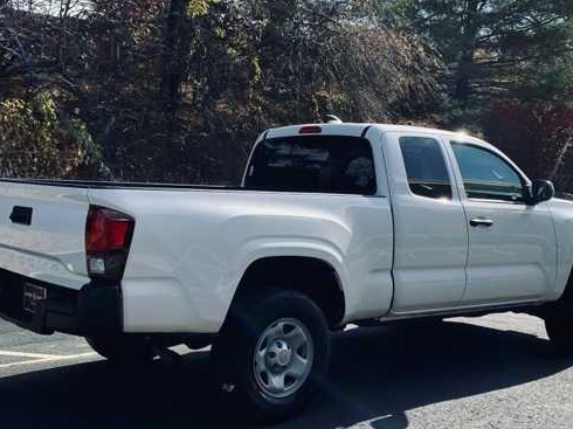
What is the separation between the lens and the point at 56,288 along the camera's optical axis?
4.53m

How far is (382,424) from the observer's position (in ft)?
16.7

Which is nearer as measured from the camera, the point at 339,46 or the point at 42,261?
the point at 42,261

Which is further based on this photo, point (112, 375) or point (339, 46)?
point (339, 46)

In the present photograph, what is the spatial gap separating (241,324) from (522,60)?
1955 centimetres

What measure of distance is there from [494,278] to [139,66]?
878cm

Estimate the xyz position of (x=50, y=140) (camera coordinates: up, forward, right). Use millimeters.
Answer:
(1027, 11111, -3285)

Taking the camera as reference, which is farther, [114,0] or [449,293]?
[114,0]

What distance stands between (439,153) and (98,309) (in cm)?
304

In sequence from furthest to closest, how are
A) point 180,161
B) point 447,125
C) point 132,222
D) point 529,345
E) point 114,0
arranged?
point 447,125, point 180,161, point 114,0, point 529,345, point 132,222

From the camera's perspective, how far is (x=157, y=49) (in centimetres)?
1334

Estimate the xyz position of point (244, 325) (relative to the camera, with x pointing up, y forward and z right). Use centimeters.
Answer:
(-66, 475, -25)

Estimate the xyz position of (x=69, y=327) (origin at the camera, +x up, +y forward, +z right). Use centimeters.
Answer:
(-61, 432, -117)

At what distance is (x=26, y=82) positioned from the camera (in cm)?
1198

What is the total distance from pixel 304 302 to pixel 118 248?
1.33 m

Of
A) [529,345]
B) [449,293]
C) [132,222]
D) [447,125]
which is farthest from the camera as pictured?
[447,125]

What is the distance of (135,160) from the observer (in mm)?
13373

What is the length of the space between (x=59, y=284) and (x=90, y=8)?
8.35 m

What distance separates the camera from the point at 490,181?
6424 millimetres

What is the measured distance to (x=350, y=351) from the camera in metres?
7.08

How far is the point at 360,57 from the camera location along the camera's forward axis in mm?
14103

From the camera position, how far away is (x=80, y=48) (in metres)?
12.1

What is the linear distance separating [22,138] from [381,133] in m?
6.63
